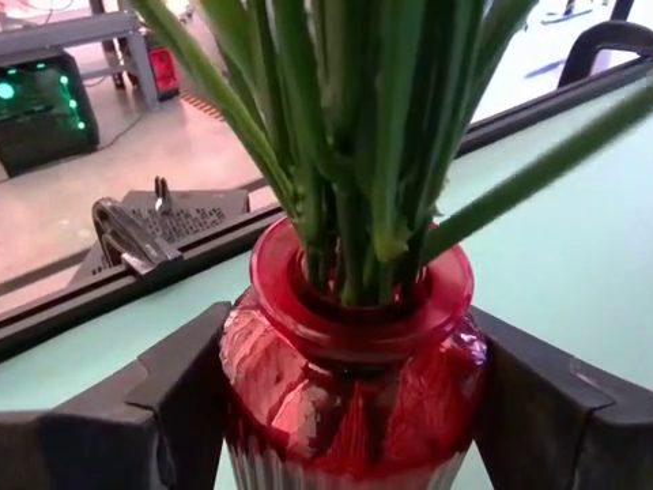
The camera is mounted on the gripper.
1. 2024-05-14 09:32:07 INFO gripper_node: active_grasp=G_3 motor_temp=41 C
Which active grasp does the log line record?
G_3
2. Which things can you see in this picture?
red vase, green stems, black gripper jaws, pale tabletop, dark box with green lights
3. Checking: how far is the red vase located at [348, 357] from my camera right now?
Somewhere near 0.070 metres.
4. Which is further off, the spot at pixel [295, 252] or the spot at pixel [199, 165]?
The spot at pixel [199, 165], by depth.
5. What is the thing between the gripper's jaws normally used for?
holding flowers or stems
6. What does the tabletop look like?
smooth, pale green with a dark edge
